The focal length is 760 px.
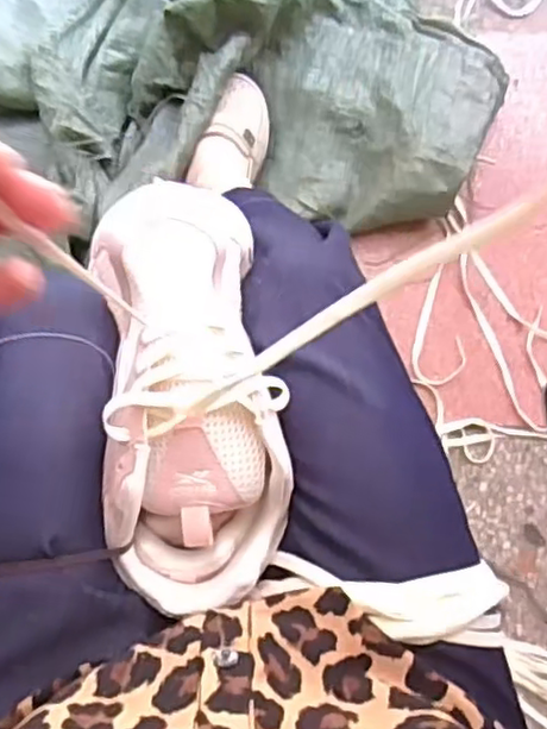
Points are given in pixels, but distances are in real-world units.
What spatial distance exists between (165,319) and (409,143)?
1.729ft

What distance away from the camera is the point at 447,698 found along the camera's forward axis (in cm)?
38.3

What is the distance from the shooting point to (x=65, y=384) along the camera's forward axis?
438 millimetres

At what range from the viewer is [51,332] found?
0.444 meters

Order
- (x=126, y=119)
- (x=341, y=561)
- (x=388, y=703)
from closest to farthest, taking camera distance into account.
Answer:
(x=388, y=703)
(x=341, y=561)
(x=126, y=119)

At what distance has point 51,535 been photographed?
41.2 cm

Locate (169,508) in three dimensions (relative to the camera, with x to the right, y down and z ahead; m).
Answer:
(-0.059, 0.081, 0.432)

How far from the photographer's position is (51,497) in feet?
1.368

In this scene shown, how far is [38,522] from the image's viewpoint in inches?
16.23

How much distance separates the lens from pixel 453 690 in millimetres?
386

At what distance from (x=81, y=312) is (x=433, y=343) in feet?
1.806

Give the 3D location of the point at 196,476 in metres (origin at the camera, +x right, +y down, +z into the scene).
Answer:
(-0.043, 0.063, 0.428)

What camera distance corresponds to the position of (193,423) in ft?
1.395

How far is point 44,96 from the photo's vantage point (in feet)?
2.798

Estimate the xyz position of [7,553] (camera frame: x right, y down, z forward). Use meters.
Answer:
(-0.143, 0.102, 0.416)

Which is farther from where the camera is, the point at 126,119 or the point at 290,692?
the point at 126,119

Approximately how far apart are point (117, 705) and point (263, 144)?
27.43 inches

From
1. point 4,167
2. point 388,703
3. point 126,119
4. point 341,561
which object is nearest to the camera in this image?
point 4,167

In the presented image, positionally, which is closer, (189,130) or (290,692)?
(290,692)

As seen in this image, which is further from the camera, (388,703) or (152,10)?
(152,10)

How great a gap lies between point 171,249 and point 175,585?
193 mm

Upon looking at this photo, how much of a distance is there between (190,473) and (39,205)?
18.0cm

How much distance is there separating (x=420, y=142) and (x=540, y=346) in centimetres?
28.0
